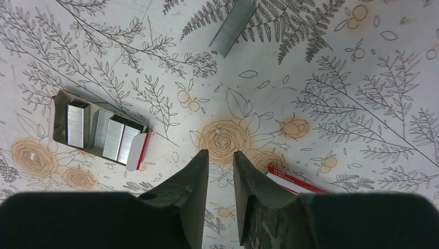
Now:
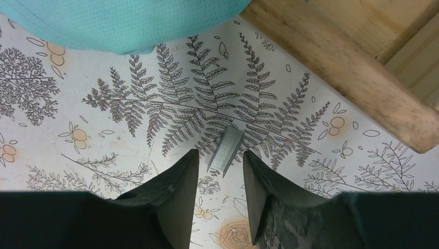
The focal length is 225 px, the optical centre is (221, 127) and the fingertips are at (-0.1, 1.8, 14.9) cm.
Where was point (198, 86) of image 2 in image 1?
out of view
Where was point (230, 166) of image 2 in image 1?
[234, 45]
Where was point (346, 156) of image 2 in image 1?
[356, 59]
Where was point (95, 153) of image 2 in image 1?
out of view
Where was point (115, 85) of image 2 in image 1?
out of view
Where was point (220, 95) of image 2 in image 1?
out of view
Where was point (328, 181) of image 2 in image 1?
[330, 88]
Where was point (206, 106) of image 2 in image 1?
out of view
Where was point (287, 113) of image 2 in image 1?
out of view
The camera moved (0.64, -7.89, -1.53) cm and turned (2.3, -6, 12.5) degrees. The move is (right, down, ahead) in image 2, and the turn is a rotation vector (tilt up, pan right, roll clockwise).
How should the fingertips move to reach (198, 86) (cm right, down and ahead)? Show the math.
Same point in image 1: out of view, so can't triangulate
Estimated depth ≈ 13.9 cm
Right of the camera = (x − centre x) × depth / focal length = (198 − 221) × 13.9 / 225 = -1.4 cm
Down from the camera = (y − centre y) × depth / focal length = (86 − 127) × 13.9 / 225 = -2.5 cm
From the fingertips = (right, down, depth) − fingertips = (-1.4, -2.5, 13.9) − (-0.1, 1.8, 14.9) = (-1.3, -4.3, -1.0) cm
Would closing now pinch that exact spot? no
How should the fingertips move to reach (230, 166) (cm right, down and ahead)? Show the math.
Same point in image 1: (234, 45)
Lens distortion: small
Corrected for the turn = (234, 45) rotated by (-2.3, 6, -12.5) degrees = (240, 51)
Disparity in y = 51 − 166 = -115 px
Pixels from centre = 51 − 127 = -76 px
Depth = (focal length × move down − pixels from centre × move ahead) / disparity = (225 × (-7.89) − (-76) × (-1.53)) / (-115) = (-1775.25 − 116.28) / (-115) = -1891.53 / (-115) = 16.4 cm
Right of the camera = (x − centre x) × depth / focal length = (230 − 221) × 16.4 / 225 = 0.7 cm
Down from the camera = (y − centre y) × depth / focal length = (166 − 127) × 16.4 / 225 = 2.8 cm
From the fingertips = (right, down, depth) − fingertips = (0.7, 2.8, 16.4) − (-0.1, 1.8, 14.9) = (0.8, 1.0, 1.5) cm
Would closing now pinch that exact spot? no
